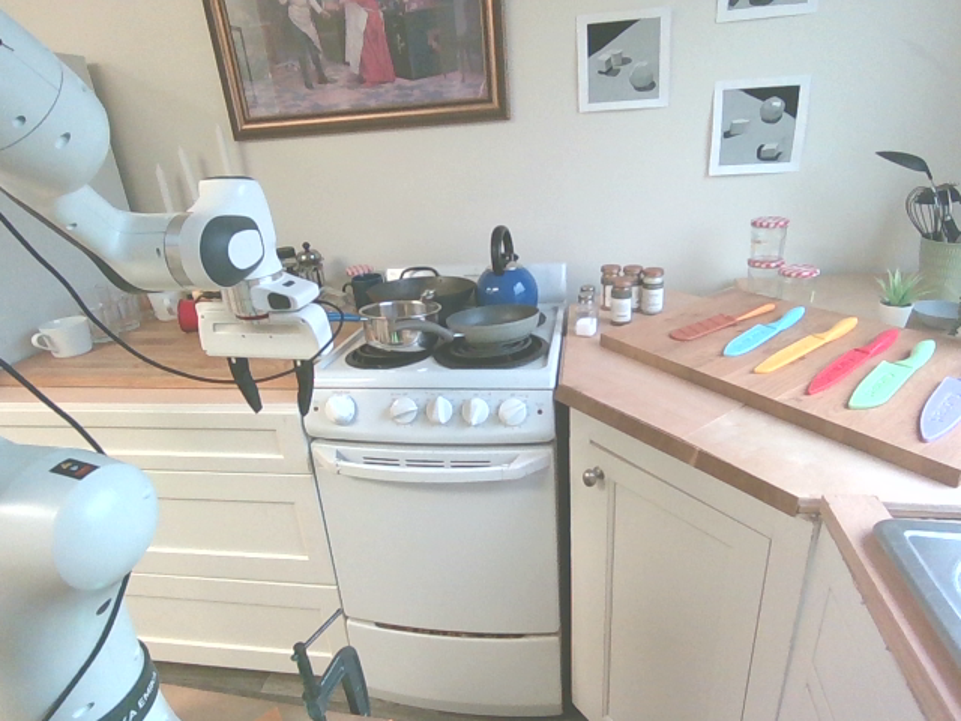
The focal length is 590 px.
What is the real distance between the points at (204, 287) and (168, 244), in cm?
6.2
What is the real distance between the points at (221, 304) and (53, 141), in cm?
39.1
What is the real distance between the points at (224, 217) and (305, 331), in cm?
18.5
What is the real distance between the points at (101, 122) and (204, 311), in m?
0.373
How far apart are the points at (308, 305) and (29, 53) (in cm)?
42.4
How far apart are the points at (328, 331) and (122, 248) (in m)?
0.270
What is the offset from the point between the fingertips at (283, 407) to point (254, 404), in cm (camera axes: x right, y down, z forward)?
-4.3, -0.5, -0.3
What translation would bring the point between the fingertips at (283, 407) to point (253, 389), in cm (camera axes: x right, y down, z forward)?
-4.4, -2.8, -0.8
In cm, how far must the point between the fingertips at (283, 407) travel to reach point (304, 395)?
6.0
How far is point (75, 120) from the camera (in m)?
0.487
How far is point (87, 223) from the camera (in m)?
0.645
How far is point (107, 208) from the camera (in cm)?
67.6
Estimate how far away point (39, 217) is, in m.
0.607
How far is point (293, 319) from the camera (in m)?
0.814
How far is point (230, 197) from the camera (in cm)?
73.6
